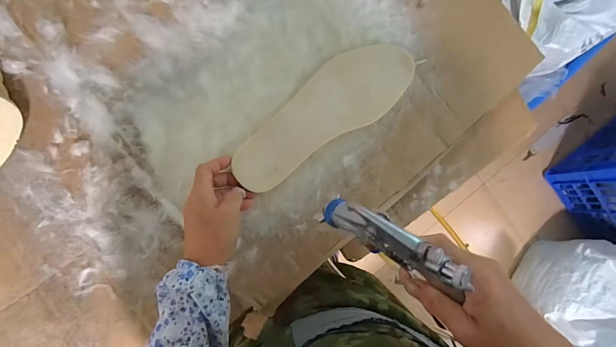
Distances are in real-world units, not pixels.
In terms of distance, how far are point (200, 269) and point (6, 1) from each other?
38.6 centimetres

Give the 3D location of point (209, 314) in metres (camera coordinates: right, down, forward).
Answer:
(-0.087, 0.125, 0.292)

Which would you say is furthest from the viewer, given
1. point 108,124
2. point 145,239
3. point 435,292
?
point 145,239

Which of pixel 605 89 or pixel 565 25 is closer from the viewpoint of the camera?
pixel 565 25

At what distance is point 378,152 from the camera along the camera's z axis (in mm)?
437

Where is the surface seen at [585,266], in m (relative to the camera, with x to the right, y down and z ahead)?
(0.899, 0.300, 1.064)

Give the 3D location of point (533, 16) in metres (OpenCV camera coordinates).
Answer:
(0.378, -0.264, 0.553)

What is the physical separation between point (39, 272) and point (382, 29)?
0.544 metres

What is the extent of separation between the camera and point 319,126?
418 mm

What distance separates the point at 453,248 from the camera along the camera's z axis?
0.261 metres

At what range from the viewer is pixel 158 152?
1.312 feet

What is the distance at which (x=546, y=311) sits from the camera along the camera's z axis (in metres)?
1.087

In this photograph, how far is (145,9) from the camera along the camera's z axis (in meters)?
0.393

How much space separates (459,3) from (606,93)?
1.387 metres

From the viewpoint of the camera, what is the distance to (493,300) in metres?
0.238

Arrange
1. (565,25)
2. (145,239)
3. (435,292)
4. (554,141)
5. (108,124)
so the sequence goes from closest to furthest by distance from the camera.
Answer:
(435,292) → (108,124) → (145,239) → (565,25) → (554,141)

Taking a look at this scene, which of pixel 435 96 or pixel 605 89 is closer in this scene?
pixel 435 96

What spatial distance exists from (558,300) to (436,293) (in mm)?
1124

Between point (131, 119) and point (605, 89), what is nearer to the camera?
point (131, 119)

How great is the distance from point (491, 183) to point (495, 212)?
12.0 centimetres

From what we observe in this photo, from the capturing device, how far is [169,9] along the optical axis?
15.65 inches

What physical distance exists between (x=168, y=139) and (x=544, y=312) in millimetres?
1271

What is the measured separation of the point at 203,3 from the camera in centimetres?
40.9
